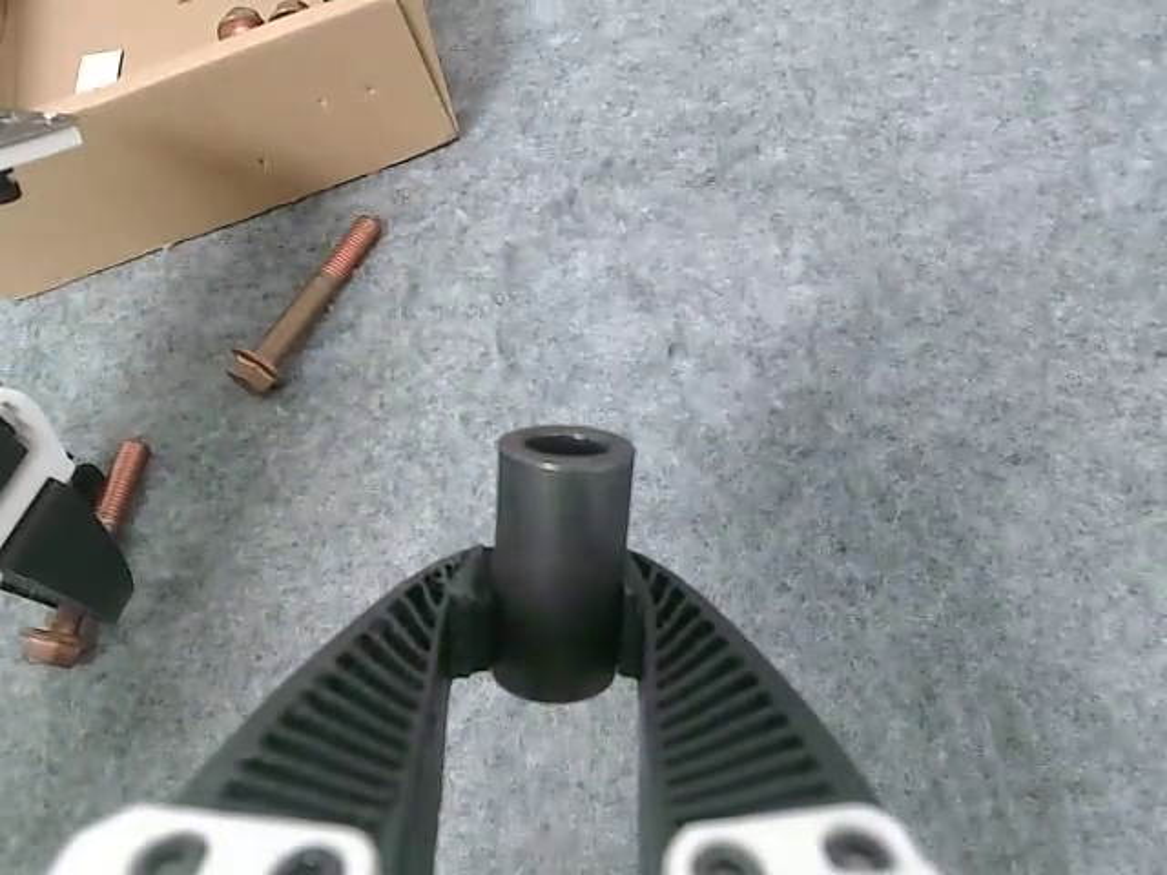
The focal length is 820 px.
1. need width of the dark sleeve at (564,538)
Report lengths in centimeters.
2.0 centimeters
